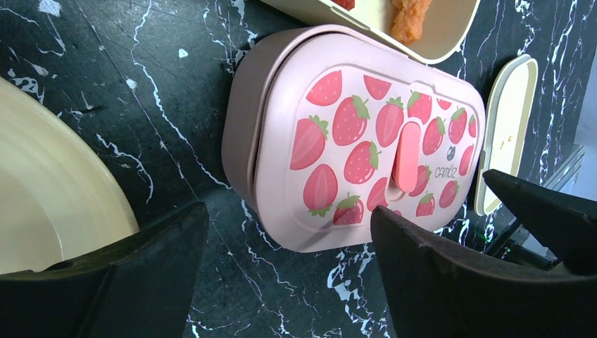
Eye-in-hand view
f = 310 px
<question>If the strawberry lunch-box lid at pixel column 355, row 126 were stacked directly on top of the beige oval inner lid at pixel column 67, row 216, which way would the strawberry lunch-box lid at pixel column 355, row 126 have to shift sideways in the image: left or right?</question>
<answer>Left.</answer>
<question>If a sheet slid horizontally across the camera's lens and covered the beige oval inner lid at pixel column 67, row 216 before the strawberry lunch-box lid at pixel column 355, row 126, which side did it come in from, left or right?</question>
<answer>Left.</answer>
<question>Compared with the beige oval inner lid at pixel column 67, row 216, does the strawberry lunch-box lid at pixel column 355, row 126 have more room between it and the photo's bottom edge?</question>
<answer>Yes.</answer>
